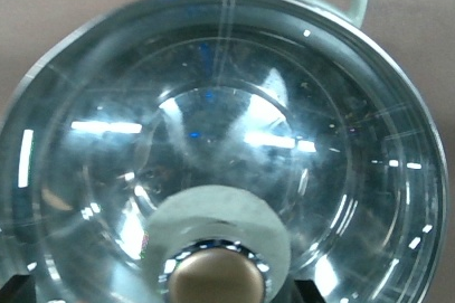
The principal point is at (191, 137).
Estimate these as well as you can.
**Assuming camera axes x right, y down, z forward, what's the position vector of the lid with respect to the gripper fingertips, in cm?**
[4.8, -8.7, 13.5]

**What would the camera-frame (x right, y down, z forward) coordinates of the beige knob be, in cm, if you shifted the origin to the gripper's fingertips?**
[2.0, -0.6, 0.0]

